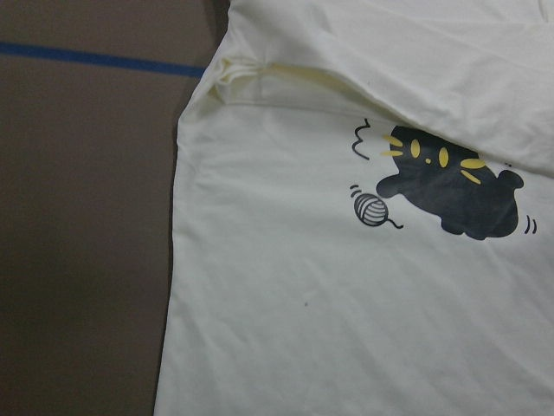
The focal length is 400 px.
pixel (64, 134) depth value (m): 0.285
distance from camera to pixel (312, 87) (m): 0.354
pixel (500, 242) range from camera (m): 0.369
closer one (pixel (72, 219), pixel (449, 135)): pixel (72, 219)
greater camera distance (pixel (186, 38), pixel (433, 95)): pixel (433, 95)
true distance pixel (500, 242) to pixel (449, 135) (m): 0.109
